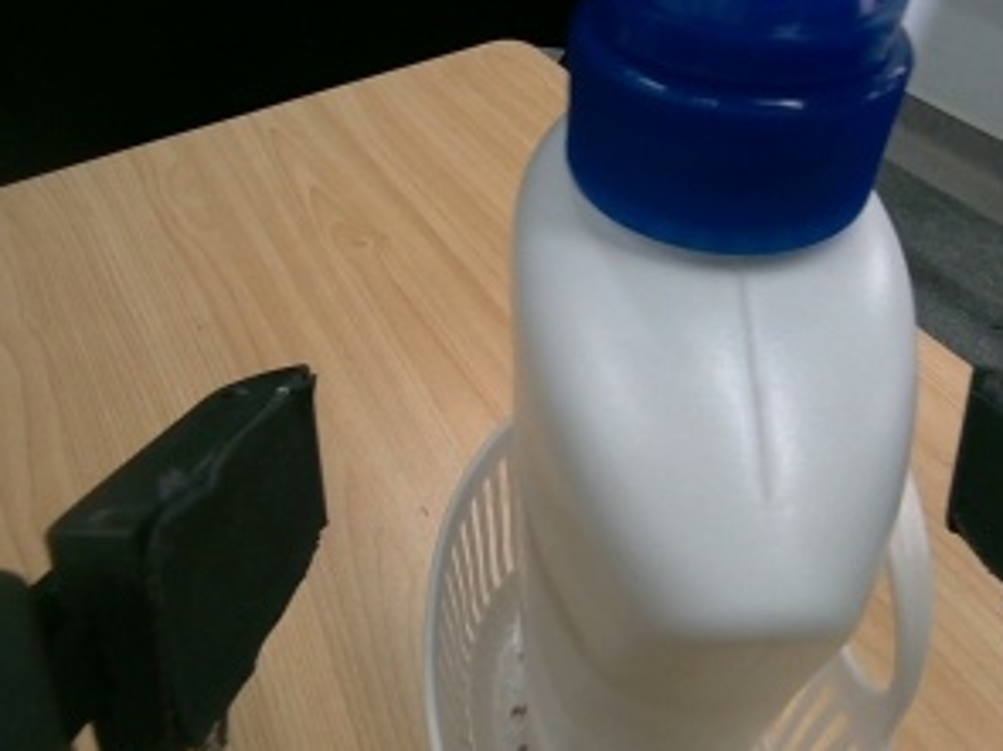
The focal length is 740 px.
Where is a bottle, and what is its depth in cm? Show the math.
Pixel: (712, 412)
Endpoints: (518, 356), (912, 356)
Size in pixels = 912 − 518 = 394 px
Actual size ≈ 4.4 cm
Distance from the camera = focal length × actual size / size in pixels = 740 × 4.4 / 394 = 8.3 cm
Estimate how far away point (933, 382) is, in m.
0.339
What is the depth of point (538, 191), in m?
0.091
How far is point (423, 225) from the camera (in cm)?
41.2
